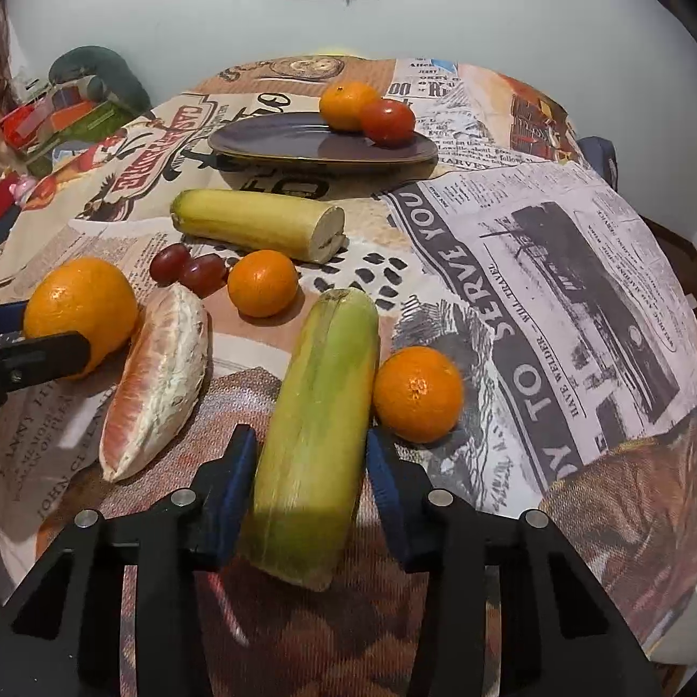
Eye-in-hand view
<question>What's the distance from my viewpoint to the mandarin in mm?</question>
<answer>145 millimeters</answer>
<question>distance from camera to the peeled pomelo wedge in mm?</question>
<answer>124 millimeters</answer>
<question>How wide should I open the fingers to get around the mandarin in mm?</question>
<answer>34 millimeters</answer>
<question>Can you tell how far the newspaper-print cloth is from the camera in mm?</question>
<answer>159 millimeters</answer>
